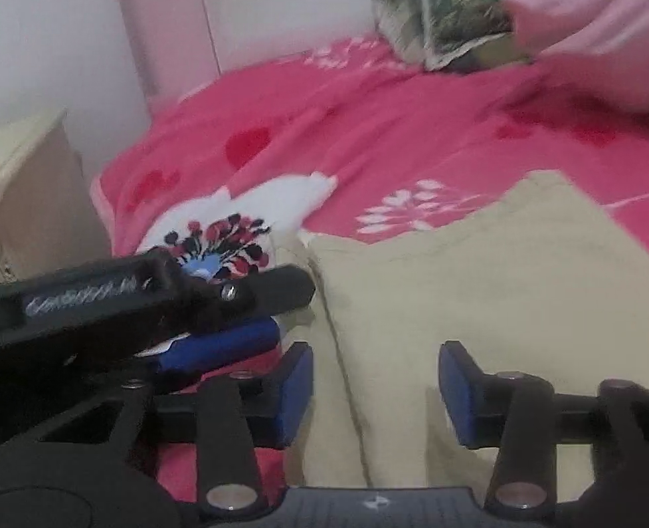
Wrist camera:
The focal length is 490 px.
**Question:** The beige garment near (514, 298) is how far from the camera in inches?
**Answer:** 7.8 inches.

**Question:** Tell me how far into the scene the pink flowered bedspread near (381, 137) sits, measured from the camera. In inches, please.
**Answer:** 17.5 inches.

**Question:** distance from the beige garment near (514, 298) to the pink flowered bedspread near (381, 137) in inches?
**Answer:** 11.1 inches.

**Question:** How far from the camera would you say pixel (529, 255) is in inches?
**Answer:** 8.4 inches.

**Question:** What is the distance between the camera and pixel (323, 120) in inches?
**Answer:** 19.3 inches.

